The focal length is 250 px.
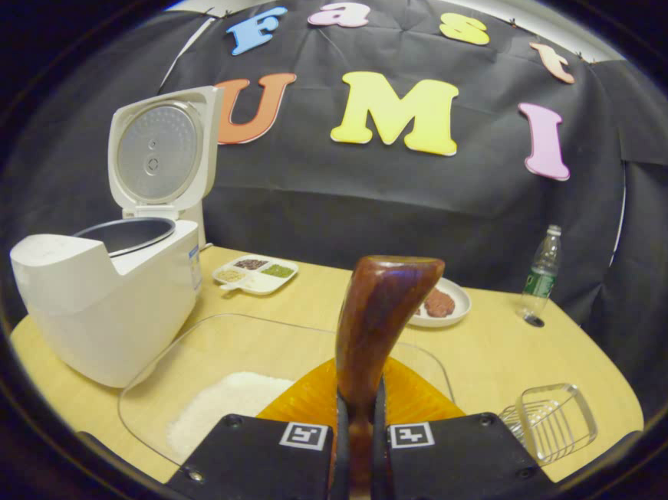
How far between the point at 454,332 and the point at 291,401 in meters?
0.37

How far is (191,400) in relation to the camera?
0.18m

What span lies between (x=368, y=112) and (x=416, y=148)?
0.626 ft

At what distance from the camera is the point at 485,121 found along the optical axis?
55.4 centimetres

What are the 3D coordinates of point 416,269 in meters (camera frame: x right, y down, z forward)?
(0.026, 0.007, 0.076)

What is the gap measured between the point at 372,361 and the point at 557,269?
529mm

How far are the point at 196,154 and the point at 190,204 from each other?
0.298 ft

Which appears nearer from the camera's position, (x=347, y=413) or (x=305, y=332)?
(x=347, y=413)

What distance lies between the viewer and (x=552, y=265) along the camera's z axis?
0.36 m

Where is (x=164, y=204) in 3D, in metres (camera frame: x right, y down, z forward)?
(-0.293, -0.090, 0.342)

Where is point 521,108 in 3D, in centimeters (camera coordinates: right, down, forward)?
(59.3, -54.9, 49.5)

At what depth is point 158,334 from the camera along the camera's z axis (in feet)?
0.70

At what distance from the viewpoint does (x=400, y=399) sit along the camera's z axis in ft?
0.28

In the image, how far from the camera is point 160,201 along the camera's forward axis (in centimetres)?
34.0

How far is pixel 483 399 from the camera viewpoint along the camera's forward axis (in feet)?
0.69

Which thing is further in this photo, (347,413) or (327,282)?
(327,282)

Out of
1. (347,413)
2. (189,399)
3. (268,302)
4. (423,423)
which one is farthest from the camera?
(268,302)

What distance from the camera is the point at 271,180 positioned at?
700 mm

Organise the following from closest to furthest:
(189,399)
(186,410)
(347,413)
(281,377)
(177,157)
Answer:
(347,413)
(186,410)
(189,399)
(281,377)
(177,157)

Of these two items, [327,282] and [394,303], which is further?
[327,282]

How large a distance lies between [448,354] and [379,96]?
77.7 cm

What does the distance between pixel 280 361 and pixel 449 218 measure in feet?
1.97

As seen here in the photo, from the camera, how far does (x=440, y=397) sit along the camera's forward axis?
0.08 metres
